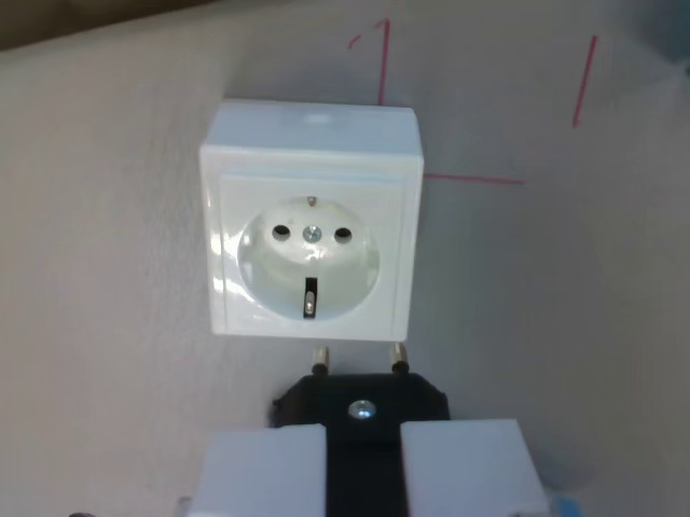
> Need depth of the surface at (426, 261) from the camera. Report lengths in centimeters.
24.1 cm
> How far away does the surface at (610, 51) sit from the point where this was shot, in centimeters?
20.6 cm
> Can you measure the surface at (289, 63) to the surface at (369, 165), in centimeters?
5.5 cm
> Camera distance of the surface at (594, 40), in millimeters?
205 mm
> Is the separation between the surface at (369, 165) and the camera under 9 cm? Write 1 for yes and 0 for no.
0
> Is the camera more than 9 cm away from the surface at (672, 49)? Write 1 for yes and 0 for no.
1
